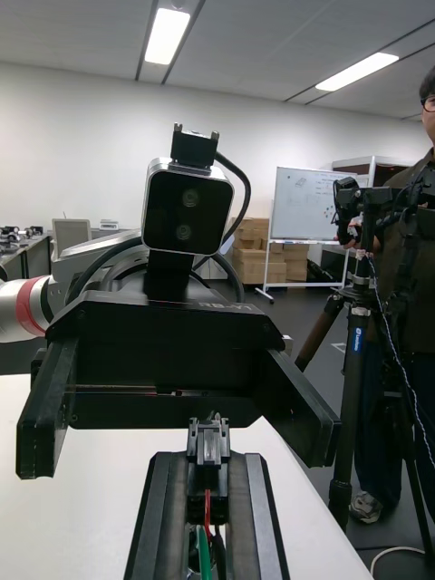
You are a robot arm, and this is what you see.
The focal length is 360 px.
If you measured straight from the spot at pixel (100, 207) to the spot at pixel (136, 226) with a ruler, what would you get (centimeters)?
Close to 53.2 centimeters.
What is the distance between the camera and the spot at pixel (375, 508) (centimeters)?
It's roughly 146.6 centimeters from the lens.
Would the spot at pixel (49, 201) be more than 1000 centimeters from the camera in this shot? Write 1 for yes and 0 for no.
0
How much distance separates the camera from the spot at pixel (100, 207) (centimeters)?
The camera is 480.3 centimeters from the spot at pixel (100, 207).
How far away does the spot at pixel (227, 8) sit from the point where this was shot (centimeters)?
Roughly 306.2 centimeters.
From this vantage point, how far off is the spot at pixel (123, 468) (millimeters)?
I'd estimate 678 millimeters.
